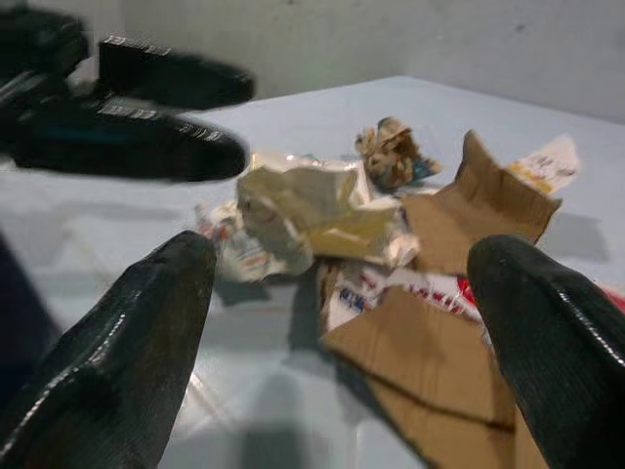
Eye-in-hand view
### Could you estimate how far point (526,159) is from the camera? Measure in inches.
about 13.0 in

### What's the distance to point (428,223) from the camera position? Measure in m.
about 0.281 m

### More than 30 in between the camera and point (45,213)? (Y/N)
N

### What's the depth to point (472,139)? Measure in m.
about 0.292 m

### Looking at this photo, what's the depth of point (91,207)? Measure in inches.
about 12.4 in

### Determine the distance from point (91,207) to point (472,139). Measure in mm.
about 298 mm

